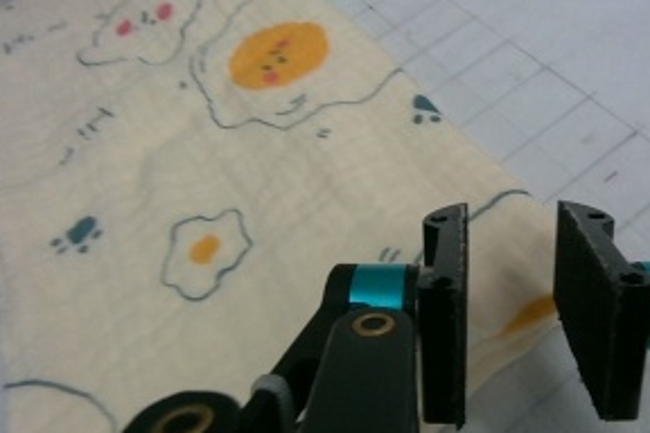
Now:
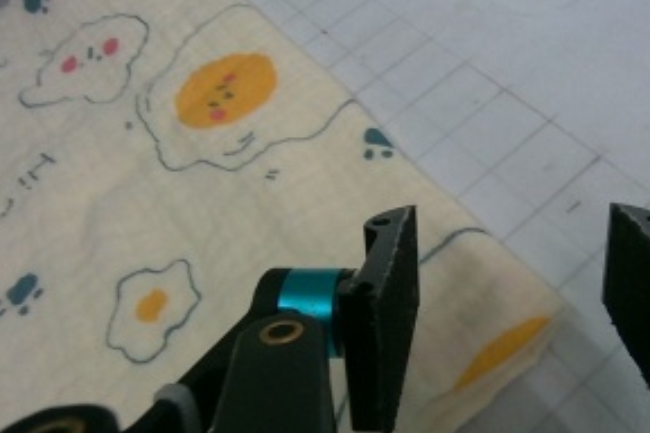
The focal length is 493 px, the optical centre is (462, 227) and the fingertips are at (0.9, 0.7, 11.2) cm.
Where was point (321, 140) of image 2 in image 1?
[371, 105]
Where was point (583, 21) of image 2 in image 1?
[622, 7]
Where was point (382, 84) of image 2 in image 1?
[427, 57]
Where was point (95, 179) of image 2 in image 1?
[151, 133]
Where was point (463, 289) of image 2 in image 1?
[510, 248]
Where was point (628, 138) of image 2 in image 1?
out of view
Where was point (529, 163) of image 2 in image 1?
[568, 135]
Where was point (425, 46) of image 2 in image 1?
[469, 24]
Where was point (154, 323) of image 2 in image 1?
[207, 265]
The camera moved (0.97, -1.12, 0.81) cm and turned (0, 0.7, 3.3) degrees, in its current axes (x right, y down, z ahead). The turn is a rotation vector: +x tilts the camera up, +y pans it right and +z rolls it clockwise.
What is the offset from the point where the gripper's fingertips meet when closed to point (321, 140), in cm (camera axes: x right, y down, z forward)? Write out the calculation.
Match in image 1: (371, 105)
Lens distortion: small
With the camera's turn undone = (371, 105) rotated by (0, -0.7, -3.3) degrees = (358, 110)
Parallax in x = 358 - 321 = 37 px
Pixels from centre = 358 - 462 = -104 px
Depth = (focal length · move right - pixels from centre · move ahead) / parallax = (493 · 0.97 - (-104) · 0.81) / 37 = (478.21 - (-84.24)) / 37 = 562.45 / 37 = 15.2 cm
Right of the camera = (x - centre x) · depth / focal length = (321 - 462) · 15.2 / 493 = -4.3 cm
Down from the camera = (y - centre y) · depth / focal length = (140 - 227) · 15.2 / 493 = -2.7 cm
From the fingertips = (right, down, depth) - fingertips = (-4.3, -2.7, 15.2) - (0.9, 0.7, 11.2) = (-5.2, -3.4, 4.0) cm
Is that point where the fingertips would close? no
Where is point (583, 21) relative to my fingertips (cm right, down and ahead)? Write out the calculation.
Match in image 1: (622, 7)
Lens distortion: small
With the camera's turn undone = (622, 7) rotated by (0, -0.7, -3.3) degrees = (603, -1)
Parallax in y = -1 - 21 = -22 px
Pixels from centre = -1 - 227 = -228 px
Depth = (focal length · move down - pixels from centre · move ahead) / parallax = (493 · (-1.12) - (-228) · 0.81) / (-22) = (-552.16 - (-184.68)) / (-22) = -367.48 / (-22) = 16.7 cm
Right of the camera = (x - centre x) · depth / focal length = (583 - 462) · 16.7 / 493 = 4.1 cm
Down from the camera = (y - centre y) · depth / focal length = (21 - 227) · 16.7 / 493 = -7.0 cm
From the fingertips = (right, down, depth) - fingertips = (4.1, -7.0, 16.7) - (0.9, 0.7, 11.2) = (3.2, -7.7, 5.5) cm
Is that point where the fingertips would close? no
